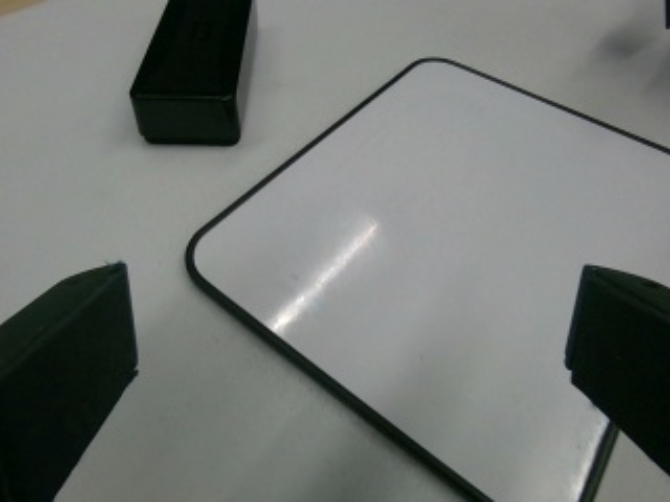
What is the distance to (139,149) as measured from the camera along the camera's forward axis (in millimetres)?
223

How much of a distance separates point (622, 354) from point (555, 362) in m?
0.093

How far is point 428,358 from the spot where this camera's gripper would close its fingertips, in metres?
0.065

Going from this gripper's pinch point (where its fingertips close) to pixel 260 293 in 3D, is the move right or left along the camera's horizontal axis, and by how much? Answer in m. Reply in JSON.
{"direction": "left", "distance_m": 0.032}

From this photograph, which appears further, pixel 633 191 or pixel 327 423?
pixel 633 191

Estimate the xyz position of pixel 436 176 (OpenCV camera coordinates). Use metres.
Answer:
(0.048, -0.035, 0.219)

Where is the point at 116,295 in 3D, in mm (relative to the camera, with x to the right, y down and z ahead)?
(-39, 8, 79)

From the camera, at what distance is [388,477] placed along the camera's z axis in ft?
0.462

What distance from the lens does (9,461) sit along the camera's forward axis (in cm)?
5.5

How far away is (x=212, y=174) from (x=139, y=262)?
5.7cm

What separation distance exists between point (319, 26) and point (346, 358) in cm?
24.2

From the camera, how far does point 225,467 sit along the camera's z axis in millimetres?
140

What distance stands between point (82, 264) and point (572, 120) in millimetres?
256

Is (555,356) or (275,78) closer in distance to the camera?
(555,356)

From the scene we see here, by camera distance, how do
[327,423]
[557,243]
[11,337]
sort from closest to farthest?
[11,337]
[327,423]
[557,243]

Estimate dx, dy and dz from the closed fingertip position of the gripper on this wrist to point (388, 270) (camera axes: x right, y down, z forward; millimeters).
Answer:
(18, 0, 71)

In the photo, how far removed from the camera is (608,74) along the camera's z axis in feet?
0.951

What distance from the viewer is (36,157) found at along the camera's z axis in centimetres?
21.6

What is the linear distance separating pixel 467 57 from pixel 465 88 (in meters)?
0.043

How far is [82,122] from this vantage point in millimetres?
233

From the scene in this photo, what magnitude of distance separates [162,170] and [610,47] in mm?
298

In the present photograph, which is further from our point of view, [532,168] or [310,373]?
[532,168]

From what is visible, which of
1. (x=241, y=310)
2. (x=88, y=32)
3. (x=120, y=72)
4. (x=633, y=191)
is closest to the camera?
(x=241, y=310)

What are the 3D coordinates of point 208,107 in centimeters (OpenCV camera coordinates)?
(-5.9, -6.7, 21.0)

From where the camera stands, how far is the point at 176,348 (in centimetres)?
16.2

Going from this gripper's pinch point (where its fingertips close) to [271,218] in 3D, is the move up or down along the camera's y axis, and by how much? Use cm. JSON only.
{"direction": "up", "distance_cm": 2.2}

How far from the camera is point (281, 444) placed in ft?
0.475
